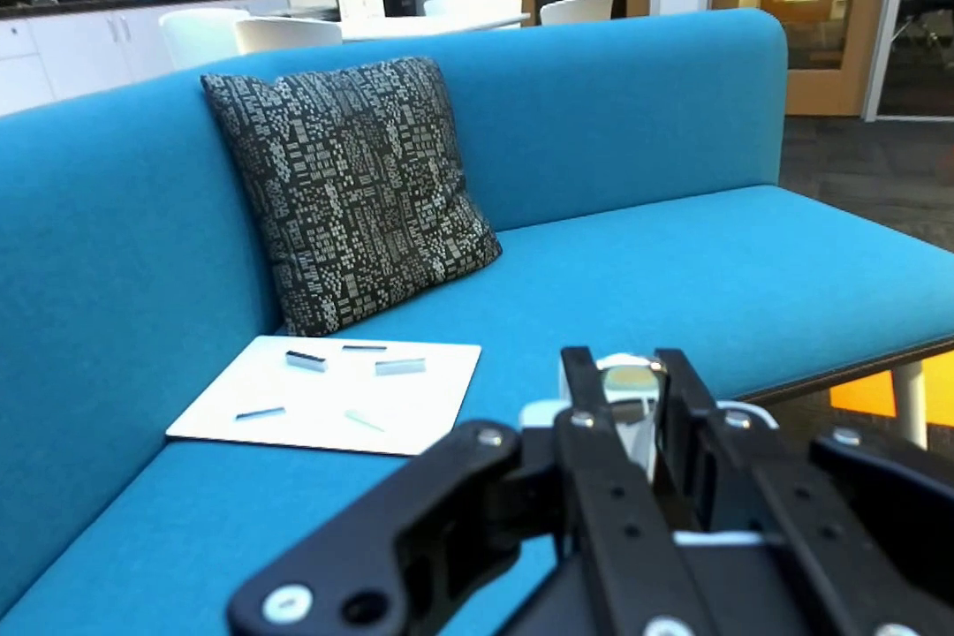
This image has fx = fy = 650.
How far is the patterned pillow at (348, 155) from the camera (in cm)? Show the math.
Physical size ~ 31.3 cm
Edge pixels: (319, 72), (400, 302)
Apparent size = sqrt((400 - 319)**2 + (302 - 72)**2) = 244 px
Distance = focal length * physical size / apparent size = 650 * 31.3 / 244 = 83.4 cm
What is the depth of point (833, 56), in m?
3.61
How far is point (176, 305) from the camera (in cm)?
68.0
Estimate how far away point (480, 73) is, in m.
0.98
